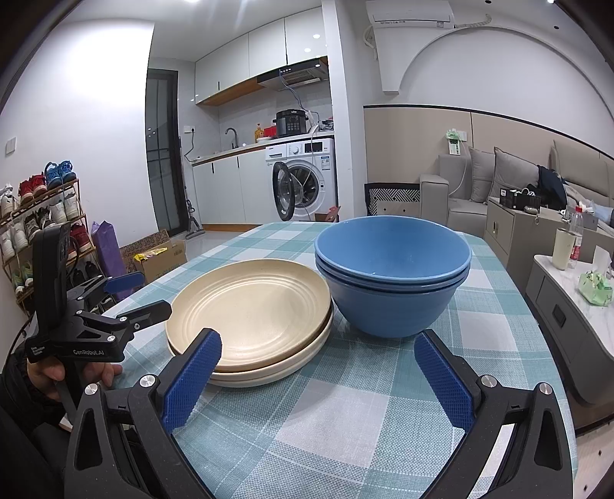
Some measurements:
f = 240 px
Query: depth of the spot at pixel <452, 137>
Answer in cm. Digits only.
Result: 160.7
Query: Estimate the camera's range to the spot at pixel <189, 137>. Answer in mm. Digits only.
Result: 2262
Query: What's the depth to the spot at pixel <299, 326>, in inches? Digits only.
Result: 9.7
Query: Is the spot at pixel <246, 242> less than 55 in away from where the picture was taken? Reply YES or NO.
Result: YES
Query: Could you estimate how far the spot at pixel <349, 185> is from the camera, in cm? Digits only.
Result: 176.8
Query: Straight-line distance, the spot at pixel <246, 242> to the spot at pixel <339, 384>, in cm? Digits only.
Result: 50.7
